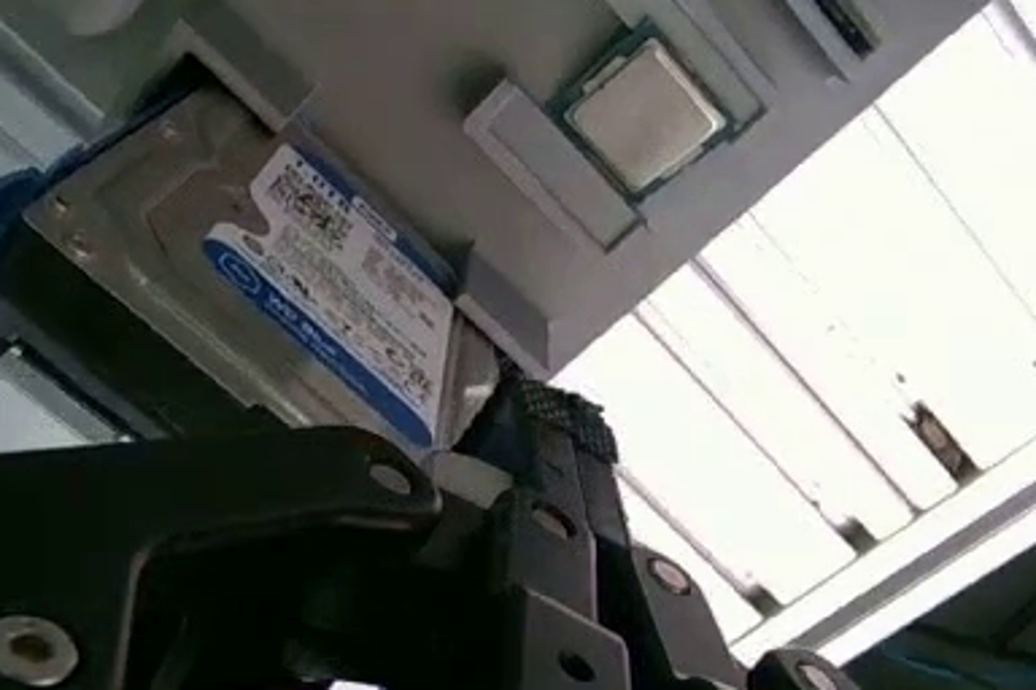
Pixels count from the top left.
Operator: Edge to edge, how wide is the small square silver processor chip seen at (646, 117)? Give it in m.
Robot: About 0.030 m, judging by the image.
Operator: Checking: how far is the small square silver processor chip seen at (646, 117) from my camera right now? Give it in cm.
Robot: Looks like 27.9 cm.
